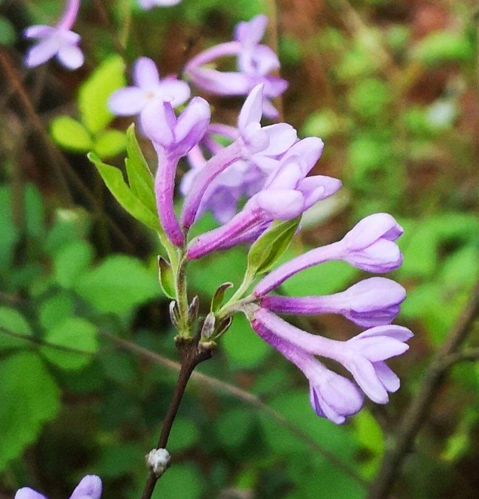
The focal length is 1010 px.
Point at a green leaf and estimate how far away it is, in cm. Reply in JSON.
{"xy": [138, 172], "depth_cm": 9.8}
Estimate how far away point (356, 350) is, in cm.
9.5
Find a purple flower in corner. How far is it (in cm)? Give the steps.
Location: (319, 377)
Endpoints: (254, 319), (354, 413)
Size in pixels = sqrt((354 - 254)**2 + (413 - 319)**2) = 137 px
Actual size ~ 1.3 cm
Depth = focal length * actual size / size in pixels = 1010 * 1.3 / 137 = 9.6 cm
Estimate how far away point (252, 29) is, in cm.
14.6
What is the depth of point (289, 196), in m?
0.09
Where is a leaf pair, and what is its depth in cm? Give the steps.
Location: (136, 183)
Endpoints: (126, 131), (158, 233)
Size in pixels = sqrt((158 - 126)**2 + (233 - 131)**2) = 107 px
Actual size ~ 1.0 cm
Depth = focal length * actual size / size in pixels = 1010 * 1.0 / 107 = 9.4 cm
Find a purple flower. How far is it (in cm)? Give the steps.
Location: (350, 351)
Endpoints: (254, 320), (398, 378)
Size in pixels = sqrt((398 - 254)**2 + (378 - 320)**2) = 155 px
Actual size ~ 1.5 cm
Depth = focal length * actual size / size in pixels = 1010 * 1.5 / 155 = 9.8 cm
